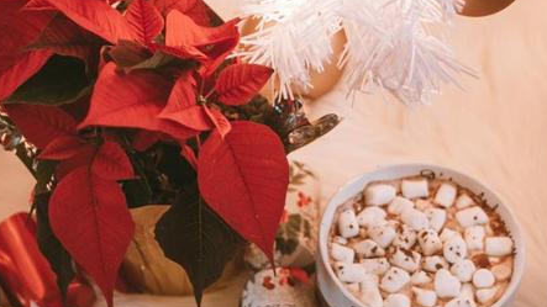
How much is the distance from the green leaf at column 196, row 239 to the gold plant pot at column 158, row 265? Use a full sentence.
=> The real-world distance between the green leaf at column 196, row 239 and the gold plant pot at column 158, row 265 is approximately 0.086 m.
Check if the point at column 478, row 159 is closer to camera than the green leaf at column 196, row 239. (Y/N)
=> N.
Guess how far the wrapped gift tube at column 30, row 274 is from the lens. Use a full sentence.
=> The estimated depth of the wrapped gift tube at column 30, row 274 from the camera is 0.643 m.
Where along the depth axis is the point at column 267, row 153, counting from the camera? Use a full sentence.
=> The point at column 267, row 153 is at a depth of 0.532 m.
What margin of depth does the hot chocolate at column 421, row 250 have over the poinsettia plant at column 130, row 118? Use a full sentence.
=> Relative to the poinsettia plant at column 130, row 118, the hot chocolate at column 421, row 250 is further back by 0.118 m.
Depth to the rose gold bauble at column 314, row 75, please. Use a full sentence.
=> The depth at the rose gold bauble at column 314, row 75 is 0.716 m.
